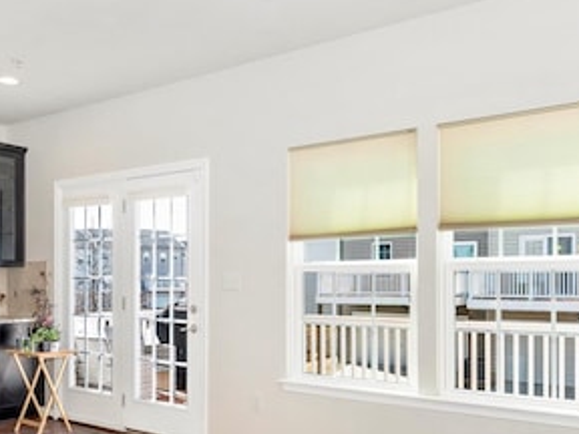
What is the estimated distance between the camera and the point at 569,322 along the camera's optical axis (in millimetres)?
3396

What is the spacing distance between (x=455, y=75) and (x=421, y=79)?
8.1 inches

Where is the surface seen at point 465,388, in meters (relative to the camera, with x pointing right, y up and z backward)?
(1.03, -1.02, -3.64)

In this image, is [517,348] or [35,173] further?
[35,173]

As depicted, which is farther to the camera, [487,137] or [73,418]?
[73,418]

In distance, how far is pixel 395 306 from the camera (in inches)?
156

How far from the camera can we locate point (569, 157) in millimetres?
3414

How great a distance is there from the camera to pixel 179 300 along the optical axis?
4.94 meters

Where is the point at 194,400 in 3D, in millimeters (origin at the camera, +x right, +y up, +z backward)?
(-745, -1435, -4697)

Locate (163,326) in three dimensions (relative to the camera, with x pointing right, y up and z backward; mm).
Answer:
(-1035, -909, -5028)

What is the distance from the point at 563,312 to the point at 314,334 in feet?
5.19

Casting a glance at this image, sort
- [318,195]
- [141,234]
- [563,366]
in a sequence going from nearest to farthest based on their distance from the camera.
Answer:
1. [563,366]
2. [318,195]
3. [141,234]

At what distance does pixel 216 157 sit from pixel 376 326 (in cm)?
174

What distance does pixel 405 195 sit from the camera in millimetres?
3911

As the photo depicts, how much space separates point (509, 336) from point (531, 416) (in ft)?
1.54

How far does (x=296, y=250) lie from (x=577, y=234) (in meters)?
1.74

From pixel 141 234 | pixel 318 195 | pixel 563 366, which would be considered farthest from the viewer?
pixel 141 234

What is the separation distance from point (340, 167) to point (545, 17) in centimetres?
139

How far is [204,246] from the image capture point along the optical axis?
4749mm

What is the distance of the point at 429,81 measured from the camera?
152 inches

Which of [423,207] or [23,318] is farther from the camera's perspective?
[23,318]

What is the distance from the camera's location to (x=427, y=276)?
3.72 m

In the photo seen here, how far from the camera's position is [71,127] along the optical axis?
19.0 ft
